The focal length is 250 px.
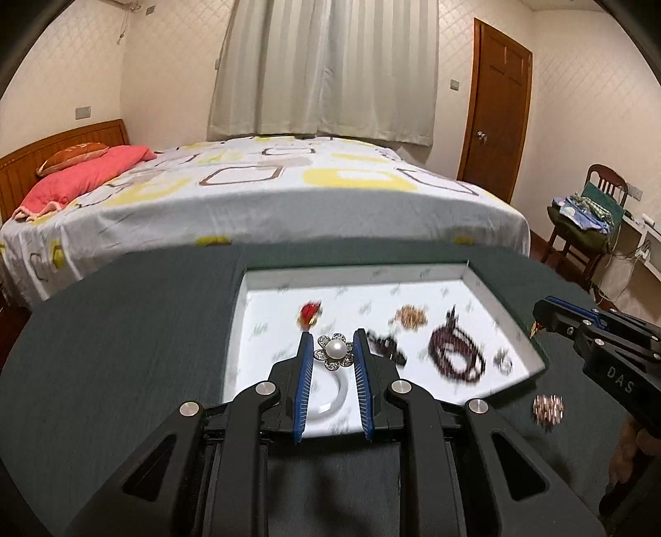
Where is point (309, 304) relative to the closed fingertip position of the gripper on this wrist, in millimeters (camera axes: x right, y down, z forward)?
(-28, -3, 157)

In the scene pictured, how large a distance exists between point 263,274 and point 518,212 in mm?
692

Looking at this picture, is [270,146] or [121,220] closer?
[121,220]

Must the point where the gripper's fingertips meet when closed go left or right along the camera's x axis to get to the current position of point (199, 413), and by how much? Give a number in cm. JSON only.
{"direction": "left", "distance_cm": 3.8}

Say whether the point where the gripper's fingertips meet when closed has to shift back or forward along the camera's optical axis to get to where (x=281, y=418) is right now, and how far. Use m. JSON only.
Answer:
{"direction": "back", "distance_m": 0.066}

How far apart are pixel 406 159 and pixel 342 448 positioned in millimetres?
2037

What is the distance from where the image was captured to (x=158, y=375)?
20.0cm

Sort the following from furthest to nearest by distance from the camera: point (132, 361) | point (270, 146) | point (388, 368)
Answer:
point (270, 146)
point (132, 361)
point (388, 368)

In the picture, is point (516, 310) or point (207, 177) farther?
point (207, 177)

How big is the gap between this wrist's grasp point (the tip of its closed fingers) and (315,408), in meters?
0.10

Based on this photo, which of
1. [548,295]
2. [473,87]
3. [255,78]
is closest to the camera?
[548,295]

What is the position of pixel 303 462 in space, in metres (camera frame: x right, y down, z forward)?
(-0.023, 0.142, 0.155)

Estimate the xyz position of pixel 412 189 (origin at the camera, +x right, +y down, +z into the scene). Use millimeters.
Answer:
(172, -189, 511)

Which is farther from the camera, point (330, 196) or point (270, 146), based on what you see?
point (270, 146)

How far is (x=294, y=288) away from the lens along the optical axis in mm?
325

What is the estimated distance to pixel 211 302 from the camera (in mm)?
306

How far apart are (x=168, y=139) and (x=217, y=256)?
1783mm

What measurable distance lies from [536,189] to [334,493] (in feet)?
9.17

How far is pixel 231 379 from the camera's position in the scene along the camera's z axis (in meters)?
0.20

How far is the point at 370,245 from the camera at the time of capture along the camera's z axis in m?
0.48

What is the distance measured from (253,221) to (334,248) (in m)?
0.17

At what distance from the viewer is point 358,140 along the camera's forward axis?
1.64m

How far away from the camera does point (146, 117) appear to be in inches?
49.75

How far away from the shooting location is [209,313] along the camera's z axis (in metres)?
0.29

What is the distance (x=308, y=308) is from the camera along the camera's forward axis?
0.28m

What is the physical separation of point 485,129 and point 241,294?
2.39m

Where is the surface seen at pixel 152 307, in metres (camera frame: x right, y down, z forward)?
(-0.251, 0.044, 0.282)
